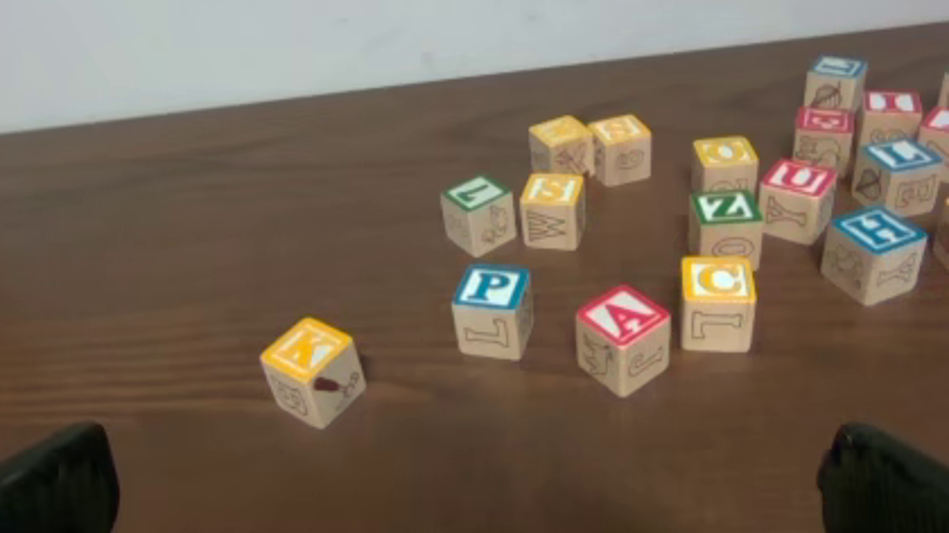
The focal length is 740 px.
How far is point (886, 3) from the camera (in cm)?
58.3
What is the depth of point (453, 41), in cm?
60.7
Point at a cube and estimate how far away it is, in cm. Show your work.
Location: (622, 324)
Opposite edges: (586, 303), (658, 375)
Apparent span = √((658 − 586)² + (375 − 303)²) = 102 px
Real span ≈ 4.3 cm
Depth = focal length × real span ÷ apparent span = 740 × 4.3 ÷ 102 = 31.2 cm
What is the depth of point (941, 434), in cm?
27.3
